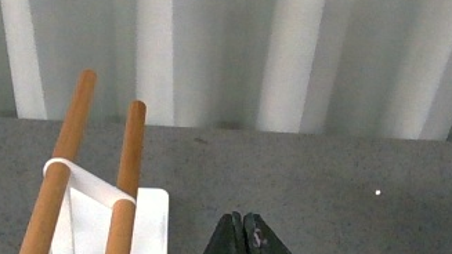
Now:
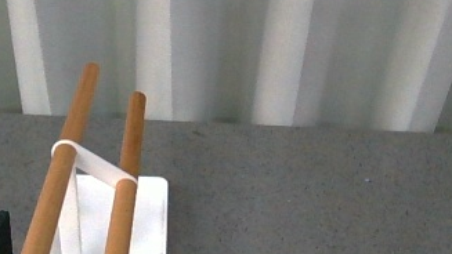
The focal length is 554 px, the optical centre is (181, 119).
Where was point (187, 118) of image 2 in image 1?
[189, 123]
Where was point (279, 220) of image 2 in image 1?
[286, 236]
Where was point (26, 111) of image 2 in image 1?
[21, 114]
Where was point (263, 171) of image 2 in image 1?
[268, 183]
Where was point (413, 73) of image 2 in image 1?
[427, 80]
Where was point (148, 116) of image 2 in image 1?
[149, 122]
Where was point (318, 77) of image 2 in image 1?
[327, 83]
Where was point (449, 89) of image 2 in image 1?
out of view
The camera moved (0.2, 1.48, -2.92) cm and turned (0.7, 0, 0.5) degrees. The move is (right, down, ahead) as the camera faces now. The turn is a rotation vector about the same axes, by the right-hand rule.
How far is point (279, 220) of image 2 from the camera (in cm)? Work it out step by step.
Same point in image 1: (286, 236)
Lens distortion: small
With the camera's turn undone = (286, 236) rotated by (-0.7, 0, -0.5) degrees = (287, 242)
Parallax in y = 242 - 220 = 22 px
Pixels from centre = 242 - 119 = 123 px
Depth = (focal length · move down - pixels from centre · move ahead) / parallax = (554 · 1.48 - 123 · (-2.92)) / 22 = (819.92 - (-359.16)) / 22 = 1179.08 / 22 = 53.6 cm
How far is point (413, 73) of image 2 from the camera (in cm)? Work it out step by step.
Same point in image 1: (427, 80)
Lens distortion: small
With the camera's turn undone = (427, 80) rotated by (-0.7, 0, -0.5) degrees = (426, 85)
Parallax in x = 426 - 413 = 13 px
Pixels from centre = 426 - 181 = 245 px
Depth = (focal length · move right - pixels from centre · move ahead) / parallax = (554 · 0.2 - 245 · (-2.92)) / 13 = (110.8 - (-715.4)) / 13 = 826.2 / 13 = 63.6 cm
